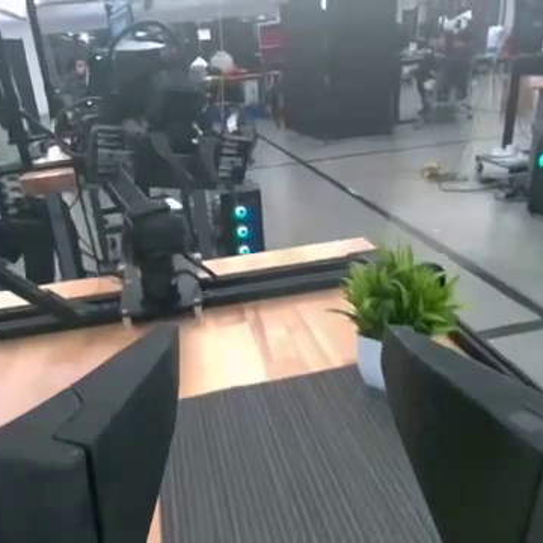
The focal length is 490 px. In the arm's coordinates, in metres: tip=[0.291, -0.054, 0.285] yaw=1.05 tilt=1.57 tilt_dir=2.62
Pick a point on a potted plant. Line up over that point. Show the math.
Potted plant: pixel (398, 291)
Going straight down, the gripper lands: below the picture
Offset right in the picture ≈ 0.128 m
Offset up in the picture ≈ 0.354 m
Picture right, in the arm's axes = (cos(yaw), sin(yaw)) = (cos(1.05), sin(1.05)) = (0.498, 0.867)
Picture up, in the arm's axes = (-sin(yaw), cos(yaw)) = (-0.867, 0.498)
Move = offset right * picture right + offset up * picture up = 0.128 * (0.498, 0.867) + 0.354 * (-0.867, 0.498) = (-0.243, 0.287) m
New position = tip + move = (0.291, -0.054) + (-0.243, 0.287) = (0.048, 0.233) m
Length of the move = sqrt((-0.243)^2 + 0.287^2) = 0.376 m
Lined up to begin with (within 0.02 m)? 0.376 >= 0.02, so no
